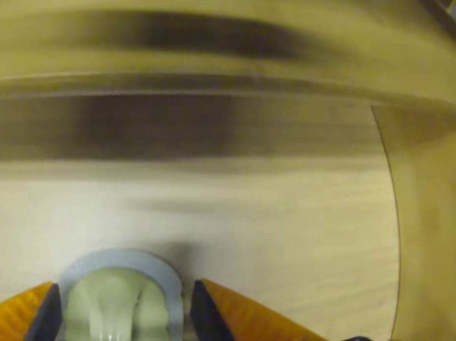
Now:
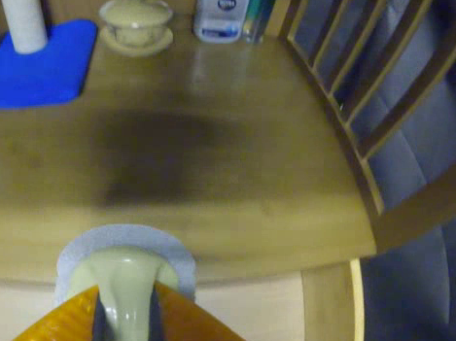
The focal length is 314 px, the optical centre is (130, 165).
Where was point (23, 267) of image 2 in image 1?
out of view
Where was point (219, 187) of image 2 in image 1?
out of view
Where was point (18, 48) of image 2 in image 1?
out of view
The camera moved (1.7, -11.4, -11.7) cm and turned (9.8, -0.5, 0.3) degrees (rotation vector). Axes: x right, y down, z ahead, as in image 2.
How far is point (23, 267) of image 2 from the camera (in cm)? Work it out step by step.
In image 1: out of view, so can't triangulate
Depth ≈ 22.2 cm
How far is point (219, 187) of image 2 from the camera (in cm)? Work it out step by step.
In image 1: out of view, so can't triangulate
Depth ≈ 25.9 cm
